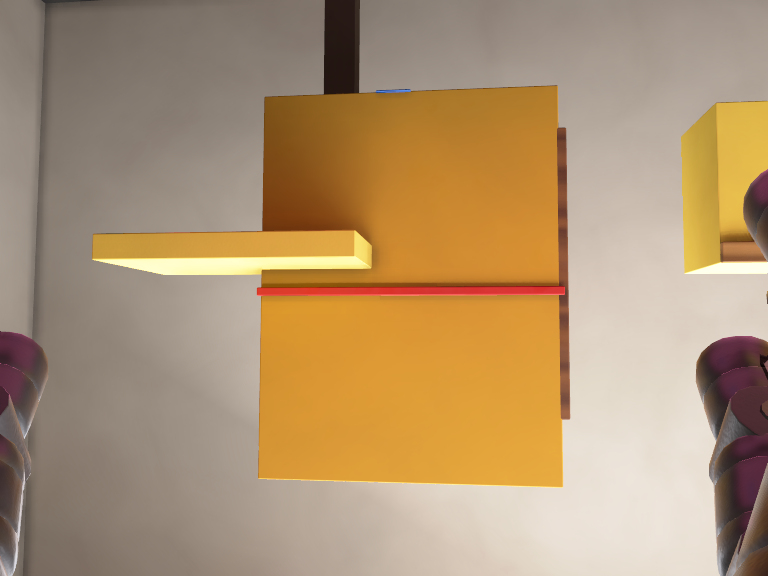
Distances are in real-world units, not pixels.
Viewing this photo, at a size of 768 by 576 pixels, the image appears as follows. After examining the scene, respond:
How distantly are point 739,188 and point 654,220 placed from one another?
1.056 metres

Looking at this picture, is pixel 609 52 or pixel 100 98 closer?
pixel 609 52

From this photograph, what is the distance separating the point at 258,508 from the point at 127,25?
1595mm

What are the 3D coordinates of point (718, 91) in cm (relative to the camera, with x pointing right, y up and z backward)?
(97.2, 57.1, -206.8)

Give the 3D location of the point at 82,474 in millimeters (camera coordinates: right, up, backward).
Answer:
(-943, -583, -2226)

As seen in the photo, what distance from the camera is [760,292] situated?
2.015m

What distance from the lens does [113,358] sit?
2.240 meters

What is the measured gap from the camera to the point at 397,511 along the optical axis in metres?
2.097

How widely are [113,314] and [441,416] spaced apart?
5.196ft

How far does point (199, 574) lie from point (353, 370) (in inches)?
58.20

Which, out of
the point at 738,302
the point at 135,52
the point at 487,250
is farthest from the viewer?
the point at 135,52

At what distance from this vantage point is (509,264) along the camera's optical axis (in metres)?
0.978

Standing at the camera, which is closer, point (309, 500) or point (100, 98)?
point (309, 500)

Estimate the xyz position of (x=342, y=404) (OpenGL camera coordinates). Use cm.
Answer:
(-5.8, -16.3, -99.3)

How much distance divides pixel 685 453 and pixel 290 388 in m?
1.443

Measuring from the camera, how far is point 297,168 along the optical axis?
1.025 meters

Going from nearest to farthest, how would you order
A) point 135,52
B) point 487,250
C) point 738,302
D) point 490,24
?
point 487,250
point 738,302
point 490,24
point 135,52

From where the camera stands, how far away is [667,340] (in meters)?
2.037

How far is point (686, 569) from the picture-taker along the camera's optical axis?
6.519ft

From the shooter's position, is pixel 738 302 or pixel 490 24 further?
pixel 490 24

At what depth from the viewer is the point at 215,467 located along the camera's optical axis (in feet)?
7.134

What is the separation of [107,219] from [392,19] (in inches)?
43.30

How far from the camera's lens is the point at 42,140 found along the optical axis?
232.4cm
